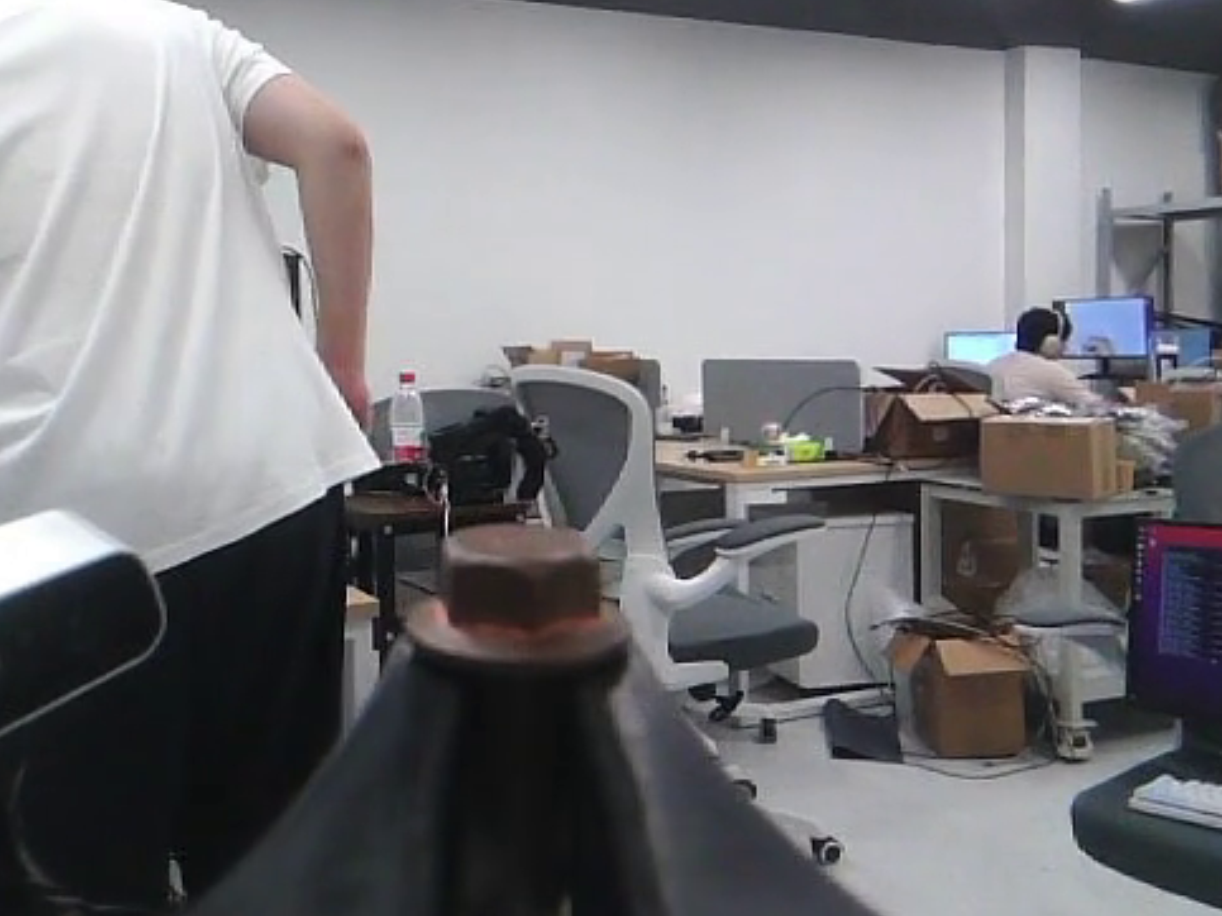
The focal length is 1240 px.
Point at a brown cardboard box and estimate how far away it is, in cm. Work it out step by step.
Position in the image: (1036, 459)
Edges: (1049, 496), (1051, 420)
Span in pixels = √((1051 - 1049)² + (496 - 420)²) = 76 px
Physical span ≈ 21.7 cm
Depth = focal length × physical span / span in pixels = 1240 × 21.7 / 76 = 354.1 cm
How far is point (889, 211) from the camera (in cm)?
543.2
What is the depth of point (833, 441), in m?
4.197
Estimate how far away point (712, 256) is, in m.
5.031
